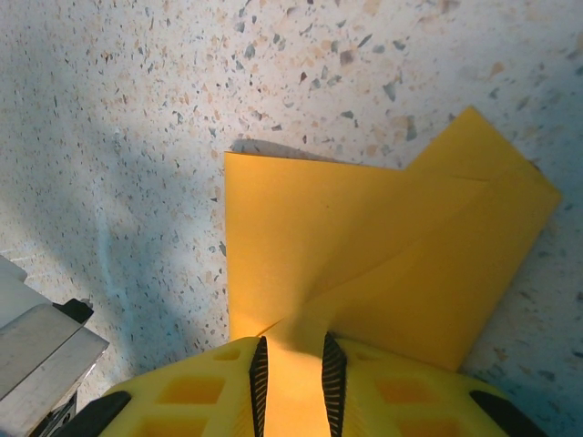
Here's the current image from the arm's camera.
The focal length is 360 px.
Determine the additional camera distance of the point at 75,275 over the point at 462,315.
Something like 0.143 metres.

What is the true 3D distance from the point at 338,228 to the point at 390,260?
Around 0.014 metres.

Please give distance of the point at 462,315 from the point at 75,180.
I'd say 0.189 metres.

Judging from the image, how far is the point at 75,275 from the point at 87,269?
That's roughly 0.023 metres.

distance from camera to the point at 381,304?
Estimated at 0.078 metres.

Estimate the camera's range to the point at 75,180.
That's 0.182 metres.

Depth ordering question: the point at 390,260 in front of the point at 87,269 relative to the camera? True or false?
true

